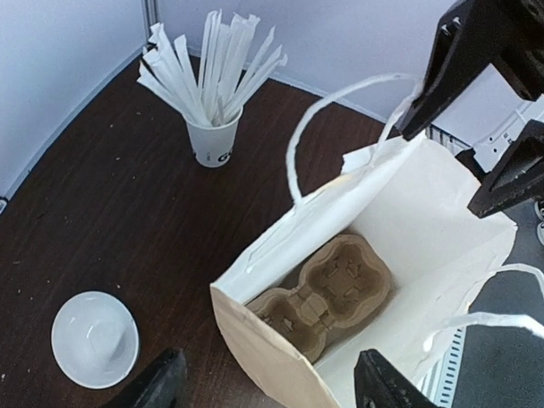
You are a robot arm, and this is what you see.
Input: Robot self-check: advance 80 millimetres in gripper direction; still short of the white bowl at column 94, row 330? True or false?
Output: True.
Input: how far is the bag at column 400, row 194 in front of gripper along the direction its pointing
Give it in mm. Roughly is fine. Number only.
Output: 201
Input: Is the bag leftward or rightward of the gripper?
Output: right
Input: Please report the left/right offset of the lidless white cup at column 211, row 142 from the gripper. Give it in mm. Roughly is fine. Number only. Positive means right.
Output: -87
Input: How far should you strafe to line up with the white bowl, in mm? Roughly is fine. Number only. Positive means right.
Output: -232
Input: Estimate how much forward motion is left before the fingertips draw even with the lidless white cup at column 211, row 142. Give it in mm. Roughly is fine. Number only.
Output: 363
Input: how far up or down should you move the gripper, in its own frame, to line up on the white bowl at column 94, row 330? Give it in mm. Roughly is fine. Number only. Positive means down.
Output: 193
